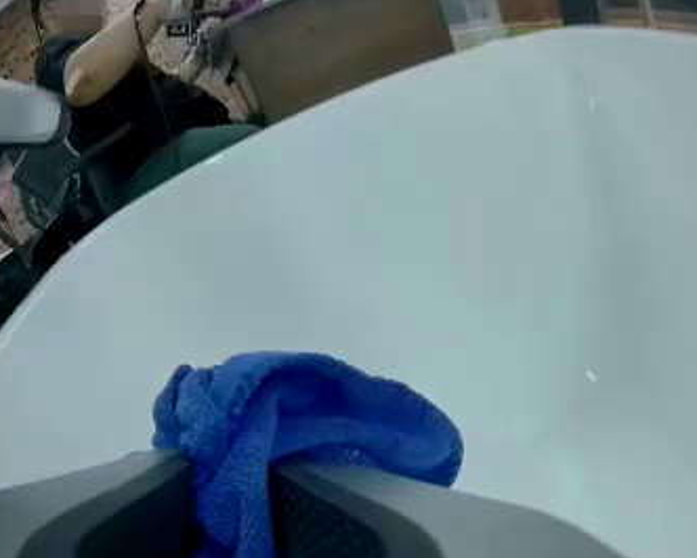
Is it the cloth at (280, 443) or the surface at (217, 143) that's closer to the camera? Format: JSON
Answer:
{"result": "cloth at (280, 443)"}
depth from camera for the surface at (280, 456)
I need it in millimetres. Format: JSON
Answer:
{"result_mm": 85}
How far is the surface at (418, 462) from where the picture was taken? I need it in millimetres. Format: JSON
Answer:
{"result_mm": 104}
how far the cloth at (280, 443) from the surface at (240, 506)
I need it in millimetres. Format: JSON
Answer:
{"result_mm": 23}
